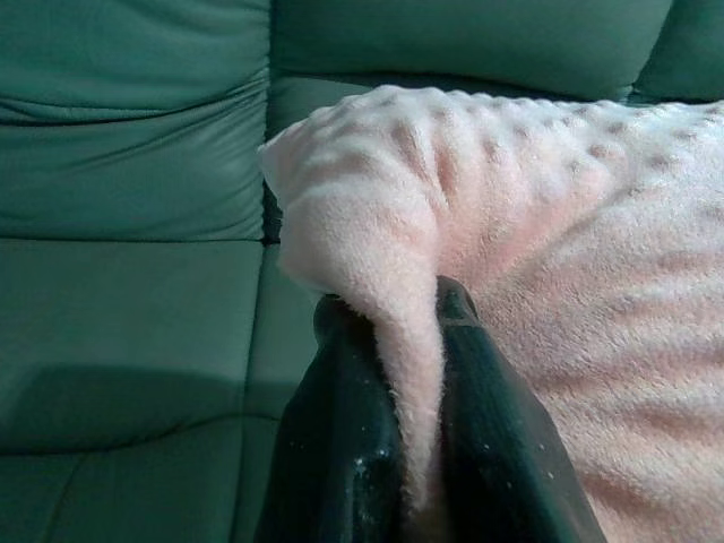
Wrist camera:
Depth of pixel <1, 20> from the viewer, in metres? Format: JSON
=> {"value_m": 0.493}
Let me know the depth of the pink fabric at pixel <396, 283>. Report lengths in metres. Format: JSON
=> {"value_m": 0.068}
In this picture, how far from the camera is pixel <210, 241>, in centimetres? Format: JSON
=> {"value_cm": 66.4}
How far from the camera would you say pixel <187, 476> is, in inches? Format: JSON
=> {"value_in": 16.2}
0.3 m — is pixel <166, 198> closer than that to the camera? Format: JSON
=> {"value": false}
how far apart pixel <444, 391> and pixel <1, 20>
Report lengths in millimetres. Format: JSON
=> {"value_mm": 654}
